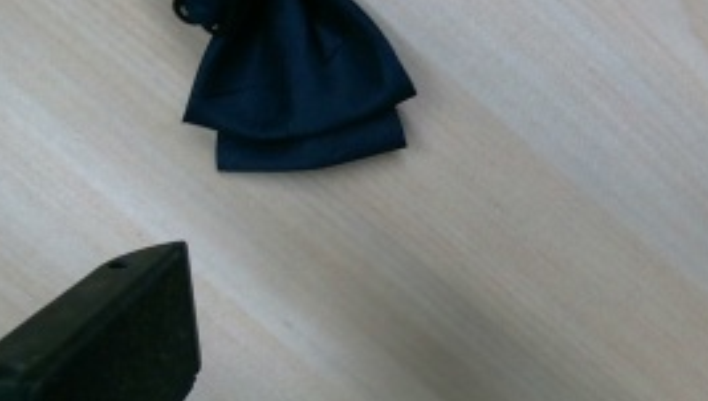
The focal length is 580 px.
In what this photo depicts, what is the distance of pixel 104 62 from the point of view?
0.16 meters

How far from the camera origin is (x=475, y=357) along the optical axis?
5.88 inches

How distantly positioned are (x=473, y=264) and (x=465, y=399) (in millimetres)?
36

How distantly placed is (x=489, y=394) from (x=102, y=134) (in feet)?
0.40

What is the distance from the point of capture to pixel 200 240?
0.507ft

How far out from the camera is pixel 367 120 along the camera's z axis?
148mm

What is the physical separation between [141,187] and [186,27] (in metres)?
0.04

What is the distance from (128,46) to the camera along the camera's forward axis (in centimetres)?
15.8

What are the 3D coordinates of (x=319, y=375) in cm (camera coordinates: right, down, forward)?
(-0.9, 4.6, 15.1)

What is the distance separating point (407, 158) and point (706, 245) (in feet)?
0.28

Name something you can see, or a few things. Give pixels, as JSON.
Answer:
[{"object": "bow tie", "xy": [293, 70]}]

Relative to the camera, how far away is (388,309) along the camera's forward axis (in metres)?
0.15

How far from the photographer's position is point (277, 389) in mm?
152

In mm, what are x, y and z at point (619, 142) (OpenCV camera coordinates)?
(72, -16, 150)

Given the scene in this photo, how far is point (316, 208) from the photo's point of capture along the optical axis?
15.3cm
